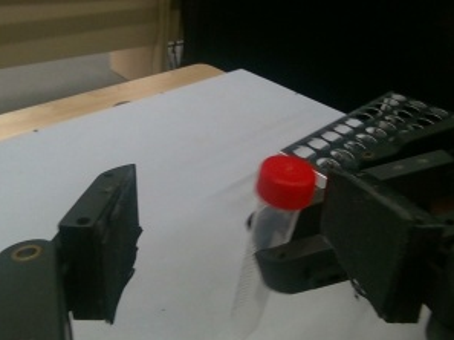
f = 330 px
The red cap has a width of 20 millimeters.
